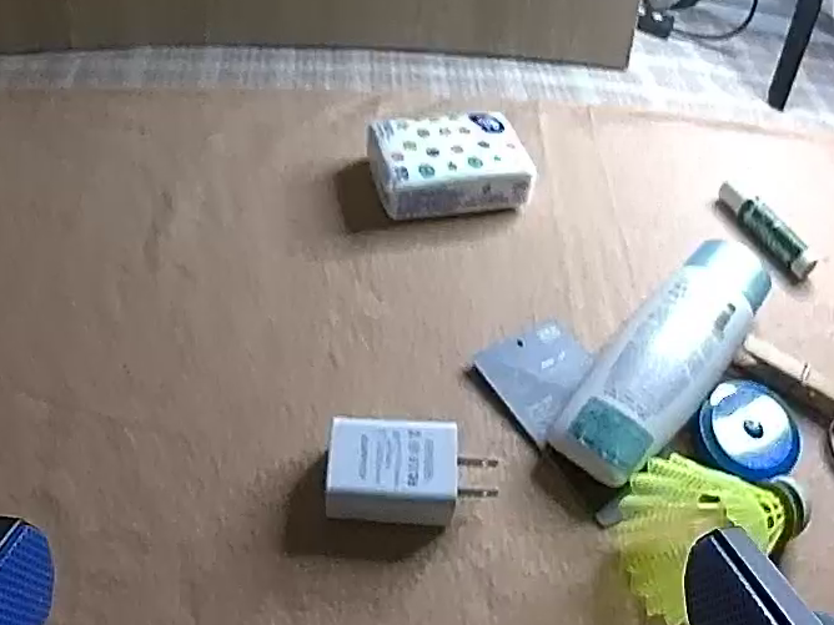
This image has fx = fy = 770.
- If a box is put right beside the yellow shuttlecock on its right-hand side in the picture, is it horizontally closer to the tissue pack than the yellow shuttlecock is?
- No
- If a sheet were pulled sideways across the picture so it covered the tissue pack before the yellow shuttlecock, which side would it come from, right or left?
- Left
- Pulled directly away from the camera, would the tissue pack lead the way ahead of the yellow shuttlecock?
- Yes
